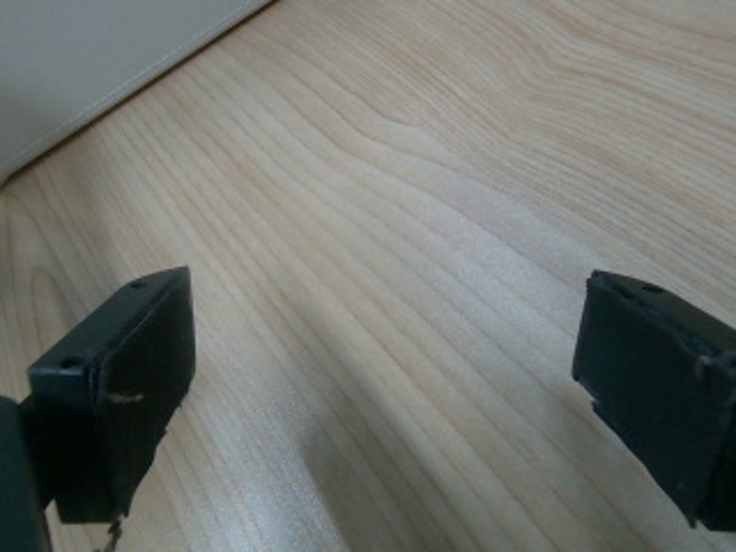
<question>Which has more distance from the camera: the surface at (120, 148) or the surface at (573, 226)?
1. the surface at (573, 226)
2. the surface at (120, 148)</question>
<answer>2.</answer>
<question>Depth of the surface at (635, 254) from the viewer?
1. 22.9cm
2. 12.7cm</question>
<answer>2.</answer>
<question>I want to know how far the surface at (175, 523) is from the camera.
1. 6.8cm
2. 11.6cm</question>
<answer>2.</answer>
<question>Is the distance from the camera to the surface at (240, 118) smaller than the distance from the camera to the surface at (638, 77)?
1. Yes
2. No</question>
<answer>2.</answer>
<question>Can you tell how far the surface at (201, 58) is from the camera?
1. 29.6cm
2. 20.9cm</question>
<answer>2.</answer>
